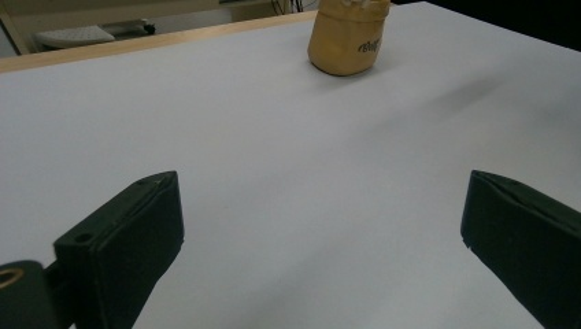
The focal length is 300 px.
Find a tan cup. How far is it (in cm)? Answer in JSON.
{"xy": [347, 29], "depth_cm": 30.4}
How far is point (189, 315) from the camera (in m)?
0.142
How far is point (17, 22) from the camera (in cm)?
102.6
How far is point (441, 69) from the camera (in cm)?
37.6
